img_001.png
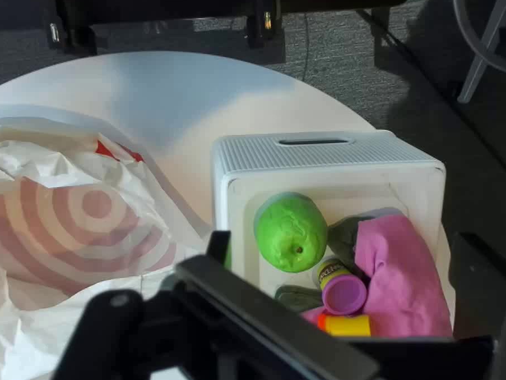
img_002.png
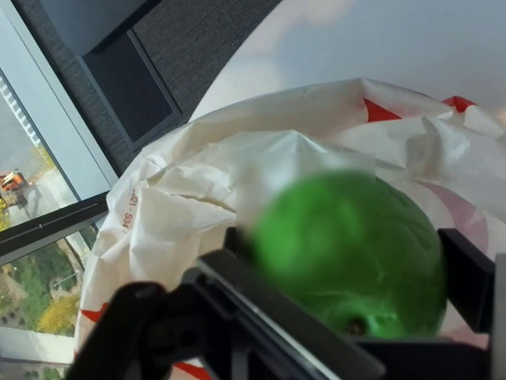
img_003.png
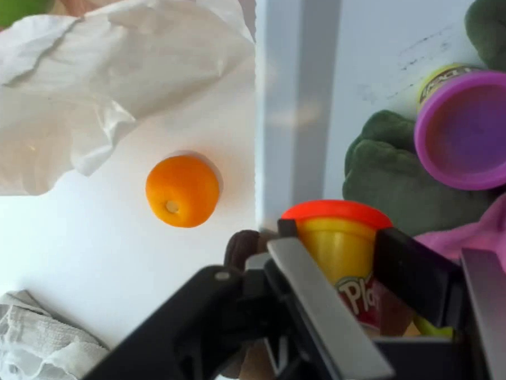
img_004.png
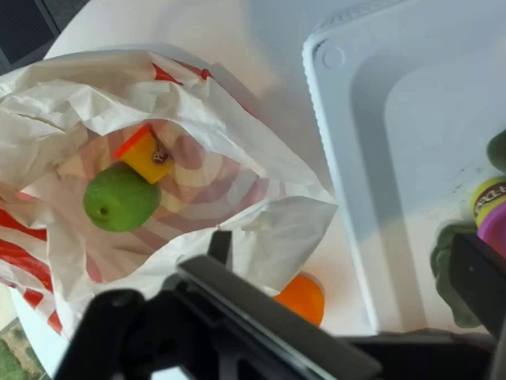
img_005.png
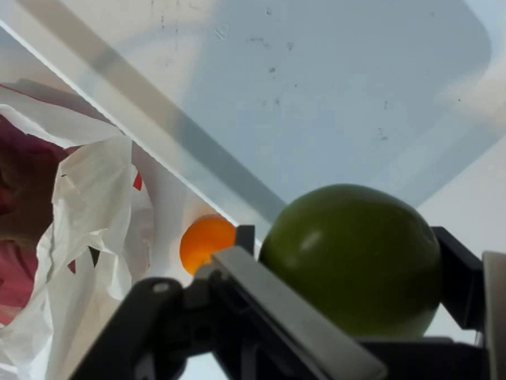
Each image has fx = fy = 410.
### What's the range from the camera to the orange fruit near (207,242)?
About 46.8 cm.

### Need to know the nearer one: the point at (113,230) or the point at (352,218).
The point at (352,218).

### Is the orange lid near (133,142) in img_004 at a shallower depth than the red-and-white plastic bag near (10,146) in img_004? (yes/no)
No.

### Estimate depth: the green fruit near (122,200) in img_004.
About 47.8 cm.

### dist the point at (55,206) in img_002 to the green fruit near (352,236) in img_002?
About 168.9 cm.

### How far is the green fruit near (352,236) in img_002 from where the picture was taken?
About 12.4 cm.

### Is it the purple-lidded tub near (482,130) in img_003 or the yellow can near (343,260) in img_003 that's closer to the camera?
The yellow can.

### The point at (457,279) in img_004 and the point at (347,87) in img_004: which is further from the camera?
The point at (347,87) in img_004.

